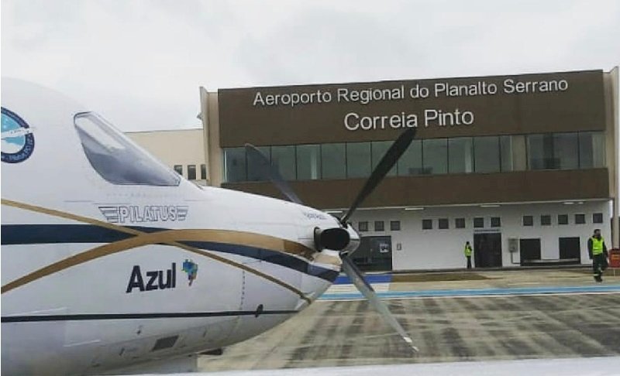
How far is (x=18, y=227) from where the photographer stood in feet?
10.4

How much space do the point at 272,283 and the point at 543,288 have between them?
1877 centimetres

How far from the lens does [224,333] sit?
488 centimetres

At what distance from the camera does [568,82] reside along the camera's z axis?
36906 millimetres

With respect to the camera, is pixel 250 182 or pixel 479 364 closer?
pixel 479 364

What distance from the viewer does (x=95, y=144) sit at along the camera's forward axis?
392 cm

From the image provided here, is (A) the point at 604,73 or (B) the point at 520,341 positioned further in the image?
(A) the point at 604,73

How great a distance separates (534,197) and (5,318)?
35832mm

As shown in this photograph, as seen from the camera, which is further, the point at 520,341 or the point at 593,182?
the point at 593,182

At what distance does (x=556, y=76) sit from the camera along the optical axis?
37.2 meters

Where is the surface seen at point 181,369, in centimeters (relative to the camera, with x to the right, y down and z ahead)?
(-89, 126, 495)

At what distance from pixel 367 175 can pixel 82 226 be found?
3430 cm

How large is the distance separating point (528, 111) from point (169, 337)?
35.3 meters

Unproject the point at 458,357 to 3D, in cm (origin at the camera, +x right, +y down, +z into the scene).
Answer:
(212, 243, 1021)

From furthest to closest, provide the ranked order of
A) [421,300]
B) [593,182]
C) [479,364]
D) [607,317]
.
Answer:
[593,182], [421,300], [607,317], [479,364]

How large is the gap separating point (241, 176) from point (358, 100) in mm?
7411

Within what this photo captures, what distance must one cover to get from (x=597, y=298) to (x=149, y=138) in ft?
118

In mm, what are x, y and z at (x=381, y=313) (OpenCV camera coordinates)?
(690, 1212, 6875)

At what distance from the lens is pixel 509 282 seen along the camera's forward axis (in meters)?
26.1

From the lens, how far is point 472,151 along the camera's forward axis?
37.4m

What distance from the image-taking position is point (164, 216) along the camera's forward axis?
4121 mm

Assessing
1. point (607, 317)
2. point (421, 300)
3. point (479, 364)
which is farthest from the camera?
point (421, 300)

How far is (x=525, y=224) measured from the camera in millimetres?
38094
